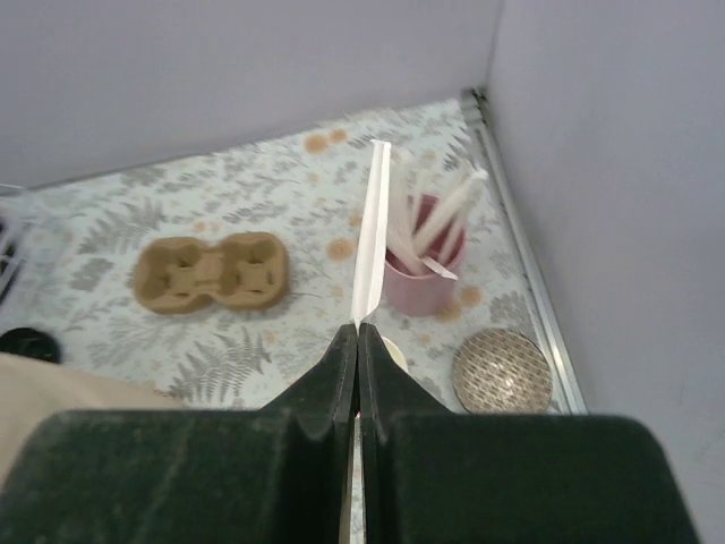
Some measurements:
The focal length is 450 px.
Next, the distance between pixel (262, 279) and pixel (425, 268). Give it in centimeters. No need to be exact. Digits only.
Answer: 25
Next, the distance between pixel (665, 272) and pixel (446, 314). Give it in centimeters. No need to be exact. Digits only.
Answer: 28
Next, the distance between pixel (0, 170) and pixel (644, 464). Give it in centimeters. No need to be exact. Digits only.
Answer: 97
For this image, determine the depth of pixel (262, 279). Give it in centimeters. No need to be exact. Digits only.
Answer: 64
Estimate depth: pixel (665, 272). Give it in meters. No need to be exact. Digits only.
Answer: 0.39
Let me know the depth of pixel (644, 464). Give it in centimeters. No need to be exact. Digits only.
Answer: 3
